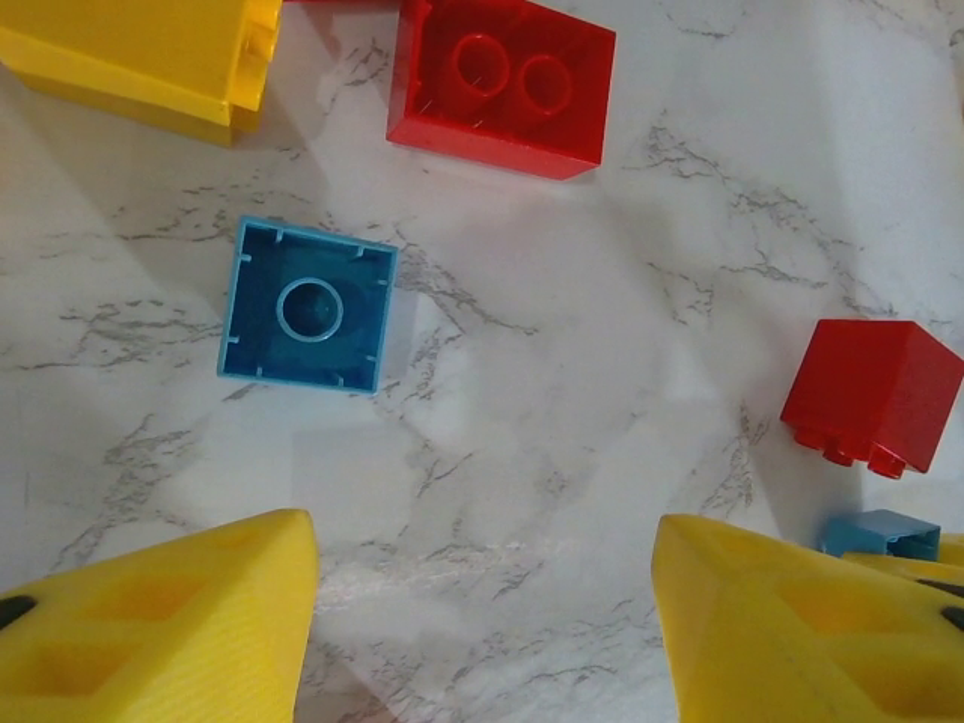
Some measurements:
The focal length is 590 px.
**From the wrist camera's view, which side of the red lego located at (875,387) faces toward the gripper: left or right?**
left

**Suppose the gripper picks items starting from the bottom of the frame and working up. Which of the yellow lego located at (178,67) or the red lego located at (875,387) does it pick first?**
the red lego

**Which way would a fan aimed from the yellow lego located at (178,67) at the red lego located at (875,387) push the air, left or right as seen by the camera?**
right

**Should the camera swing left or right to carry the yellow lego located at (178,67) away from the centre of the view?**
right

